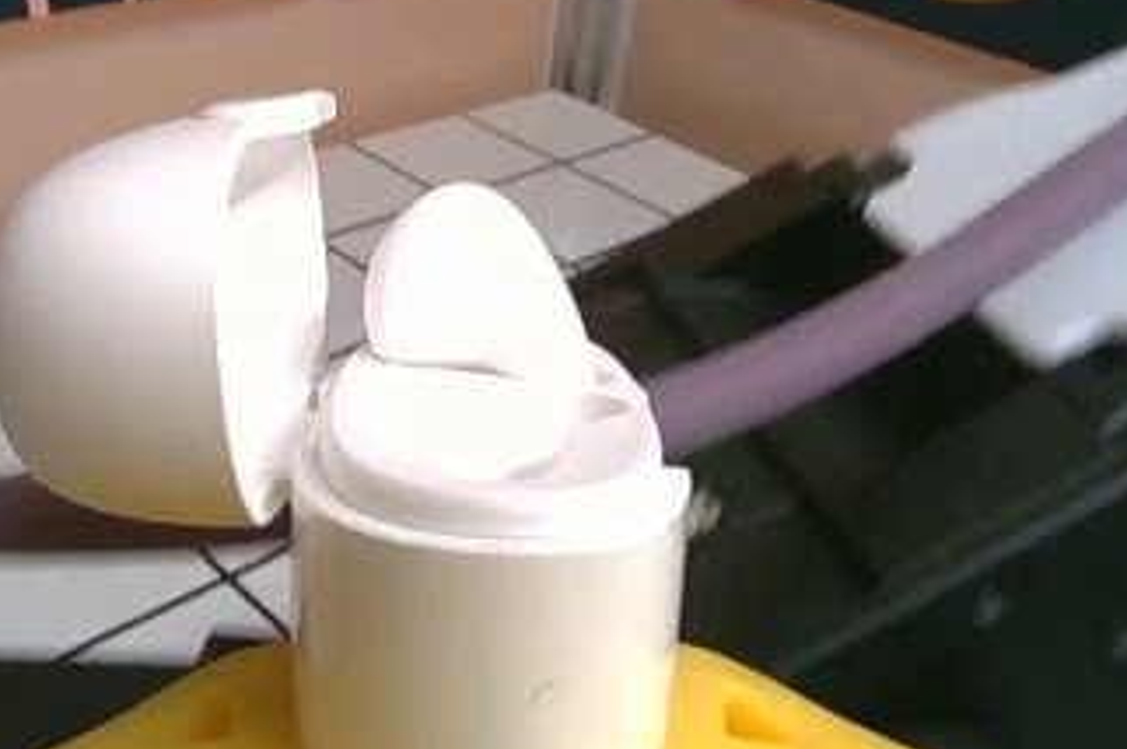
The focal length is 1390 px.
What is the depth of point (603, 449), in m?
0.073
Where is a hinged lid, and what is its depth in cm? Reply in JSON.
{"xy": [155, 281], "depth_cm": 6.5}
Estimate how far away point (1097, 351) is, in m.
0.130
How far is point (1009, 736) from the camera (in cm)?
12.8
